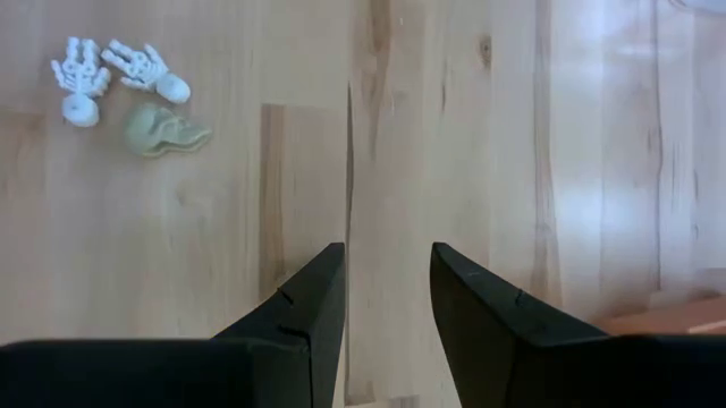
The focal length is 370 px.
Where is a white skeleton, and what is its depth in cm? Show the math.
Location: (144, 68)
Edge pixels: (115, 39), (169, 100)
Size in the image = sqrt((169 - 115)**2 + (100 - 39)**2) = 81 px
Actual size ~ 3.3 cm
Depth = focal length * actual size / size in the image = 370 * 3.3 / 81 = 15.1 cm
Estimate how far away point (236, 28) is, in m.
0.175
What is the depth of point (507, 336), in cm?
6.3
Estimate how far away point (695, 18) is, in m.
0.270
